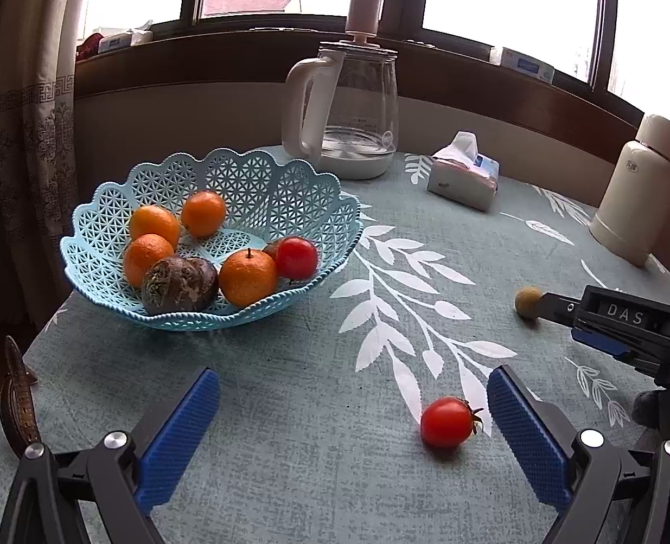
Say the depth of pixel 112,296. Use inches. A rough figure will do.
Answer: 7 in
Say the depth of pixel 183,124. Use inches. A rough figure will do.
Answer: 26 in
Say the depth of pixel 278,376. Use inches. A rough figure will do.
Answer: 7 in
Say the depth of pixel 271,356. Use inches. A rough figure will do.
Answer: 8 in
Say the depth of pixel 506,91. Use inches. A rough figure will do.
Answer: 21 in
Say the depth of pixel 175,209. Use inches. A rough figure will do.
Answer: 11 in
